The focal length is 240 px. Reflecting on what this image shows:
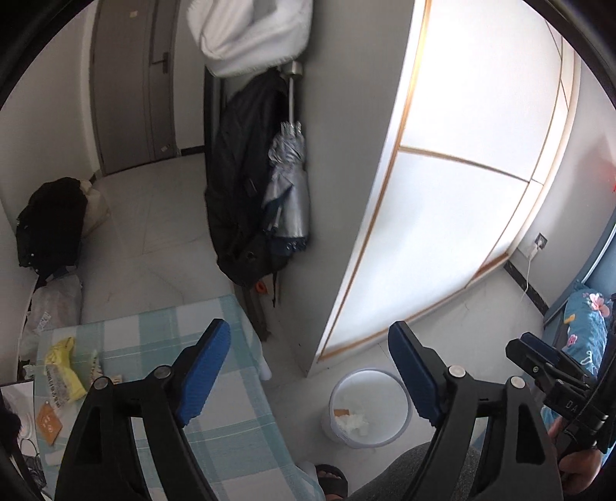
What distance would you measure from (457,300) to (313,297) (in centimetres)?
87.6

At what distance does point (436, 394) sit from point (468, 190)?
0.45 m

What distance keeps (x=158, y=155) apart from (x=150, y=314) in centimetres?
221.1

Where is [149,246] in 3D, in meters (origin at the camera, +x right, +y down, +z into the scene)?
(-0.799, -0.085, 1.007)

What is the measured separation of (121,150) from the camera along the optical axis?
5.059ft

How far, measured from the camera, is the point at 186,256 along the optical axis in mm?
998

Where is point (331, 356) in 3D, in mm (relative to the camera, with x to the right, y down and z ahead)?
(67, 255, 612)

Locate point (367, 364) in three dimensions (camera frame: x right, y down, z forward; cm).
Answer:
(20.1, 34.0, 72.5)

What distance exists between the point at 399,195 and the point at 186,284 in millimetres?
875

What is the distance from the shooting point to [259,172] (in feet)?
1.23

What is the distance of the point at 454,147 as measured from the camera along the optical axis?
272 millimetres

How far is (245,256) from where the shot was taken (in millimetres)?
444

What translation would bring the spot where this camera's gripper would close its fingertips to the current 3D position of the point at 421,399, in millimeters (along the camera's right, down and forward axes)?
(42, 15, -61)

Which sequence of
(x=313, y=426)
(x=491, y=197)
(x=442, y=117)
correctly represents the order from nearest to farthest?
(x=442, y=117) < (x=491, y=197) < (x=313, y=426)

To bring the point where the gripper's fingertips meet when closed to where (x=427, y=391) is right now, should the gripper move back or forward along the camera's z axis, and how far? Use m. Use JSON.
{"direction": "back", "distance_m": 0.064}

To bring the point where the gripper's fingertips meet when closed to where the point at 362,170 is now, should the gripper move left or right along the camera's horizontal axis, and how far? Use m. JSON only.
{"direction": "right", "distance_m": 0.067}

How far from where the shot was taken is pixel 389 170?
0.25 m

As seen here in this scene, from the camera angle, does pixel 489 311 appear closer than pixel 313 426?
No

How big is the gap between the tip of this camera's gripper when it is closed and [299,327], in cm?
51.4

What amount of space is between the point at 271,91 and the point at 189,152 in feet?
6.87

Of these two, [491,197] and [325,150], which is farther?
[491,197]

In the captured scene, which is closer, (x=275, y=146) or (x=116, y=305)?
(x=275, y=146)

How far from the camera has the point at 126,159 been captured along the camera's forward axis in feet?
5.35

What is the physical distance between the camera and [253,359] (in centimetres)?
30.6

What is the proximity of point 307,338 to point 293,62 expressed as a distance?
606 millimetres

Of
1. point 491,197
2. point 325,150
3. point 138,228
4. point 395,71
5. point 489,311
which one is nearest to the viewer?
point 395,71

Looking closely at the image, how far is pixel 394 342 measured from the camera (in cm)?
10.3
